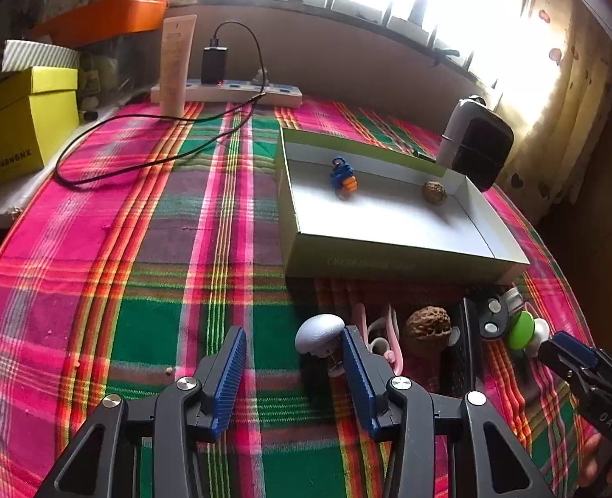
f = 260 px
Need to know the nearer one: point [464, 211] or point [484, 349]. Tell me briefly. Point [484, 349], by the look of it.
As seen in the photo, which lies farther from the camera: point [377, 417] or point [197, 228]? Tell me briefly. Point [197, 228], I'd say.
I want to know how far point [484, 349] is from point [377, 417]. Tell me briefly. Estimated: 14.5 centimeters.
Does point [453, 344] fall at a range of less than 7.3 centimeters from the camera? (Y/N) N
